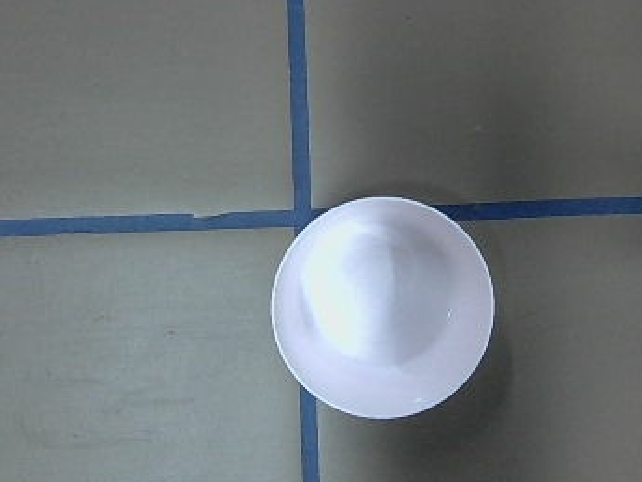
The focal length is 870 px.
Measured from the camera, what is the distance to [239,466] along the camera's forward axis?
0.508m

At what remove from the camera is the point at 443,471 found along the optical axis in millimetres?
505

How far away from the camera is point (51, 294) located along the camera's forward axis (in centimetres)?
49.9

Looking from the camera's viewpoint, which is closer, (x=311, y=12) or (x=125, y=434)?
(x=311, y=12)

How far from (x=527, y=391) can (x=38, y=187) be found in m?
0.298

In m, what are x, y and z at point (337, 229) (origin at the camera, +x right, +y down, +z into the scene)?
(0.009, -0.006, 0.481)

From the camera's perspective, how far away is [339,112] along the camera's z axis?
0.482 m

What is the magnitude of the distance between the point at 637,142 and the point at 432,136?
0.378ft

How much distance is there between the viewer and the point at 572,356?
19.44 inches

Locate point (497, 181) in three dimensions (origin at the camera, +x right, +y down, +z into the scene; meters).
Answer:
(0.099, -0.033, 0.483)

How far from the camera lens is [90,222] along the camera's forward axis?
1.618ft

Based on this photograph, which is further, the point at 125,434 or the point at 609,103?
the point at 125,434

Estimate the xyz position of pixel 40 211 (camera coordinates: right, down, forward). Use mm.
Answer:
(-156, -17, 495)

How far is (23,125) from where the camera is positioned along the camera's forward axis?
489mm

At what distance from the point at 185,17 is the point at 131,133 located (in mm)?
70

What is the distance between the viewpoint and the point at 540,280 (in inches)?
19.23

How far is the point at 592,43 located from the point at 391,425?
0.243m

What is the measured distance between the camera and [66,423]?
1.668 feet

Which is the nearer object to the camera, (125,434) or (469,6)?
(469,6)

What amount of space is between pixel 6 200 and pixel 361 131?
7.92 inches

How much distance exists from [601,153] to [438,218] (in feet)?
0.350
